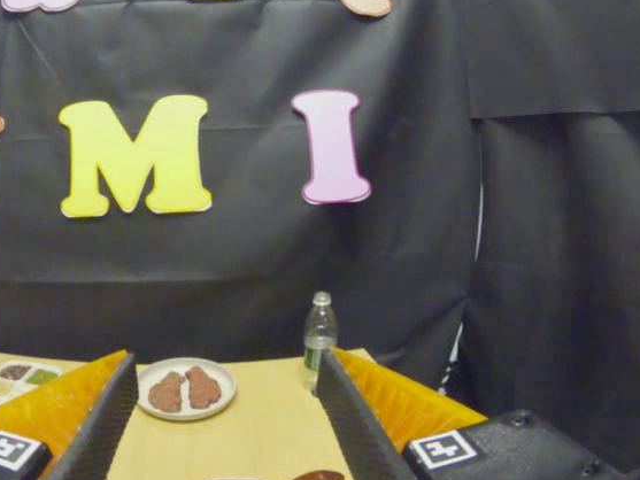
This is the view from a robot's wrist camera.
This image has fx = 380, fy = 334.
For this image, determine the depth of the wooden table at (x=268, y=436).
546mm

How much more distant than the point at (x=192, y=449) is the point at (x=224, y=179)?
345mm

How far apart are the wooden table at (x=268, y=436) and the point at (x=31, y=317) in real space, point to point?
641mm

camera to the point at (x=374, y=100) distance pls
918mm

Quick one: depth of the point at (x=463, y=317)?
1115mm

Now determine: the point at (x=35, y=447) or the point at (x=31, y=317), which is farther from the camera?
The point at (x=31, y=317)

camera to the point at (x=306, y=465) distance pls
479mm

